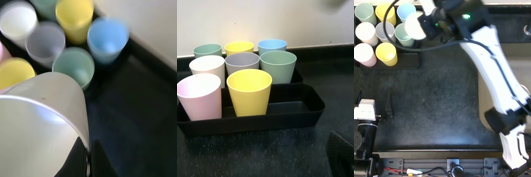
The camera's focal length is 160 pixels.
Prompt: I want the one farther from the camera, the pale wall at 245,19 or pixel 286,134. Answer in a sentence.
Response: For the pale wall at 245,19 versus pixel 286,134, the deeper object is the pale wall at 245,19.

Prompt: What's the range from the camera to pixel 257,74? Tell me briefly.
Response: The camera is separated from pixel 257,74 by 0.304m.

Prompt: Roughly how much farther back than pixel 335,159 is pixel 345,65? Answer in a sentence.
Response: The depth of pixel 345,65 minus the depth of pixel 335,159 comes out to 0.422m.

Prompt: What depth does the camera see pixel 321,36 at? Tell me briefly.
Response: Along the camera's viewing axis, pixel 321,36 is 0.495m out.

